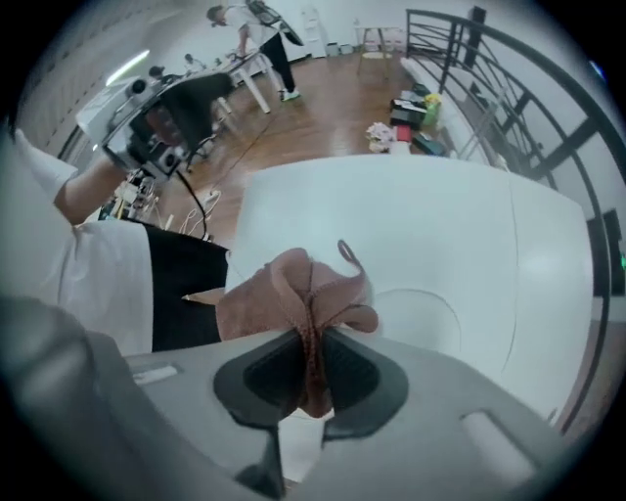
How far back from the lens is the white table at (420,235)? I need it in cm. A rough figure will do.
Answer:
roughly 14 cm
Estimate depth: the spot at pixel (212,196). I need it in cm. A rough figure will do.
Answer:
roughly 147 cm
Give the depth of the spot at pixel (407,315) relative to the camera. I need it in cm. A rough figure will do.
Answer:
roughly 13 cm
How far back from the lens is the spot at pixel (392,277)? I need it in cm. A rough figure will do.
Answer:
roughly 14 cm
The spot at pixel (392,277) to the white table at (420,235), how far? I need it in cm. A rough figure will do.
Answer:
roughly 6 cm
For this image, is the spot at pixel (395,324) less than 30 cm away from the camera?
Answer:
yes
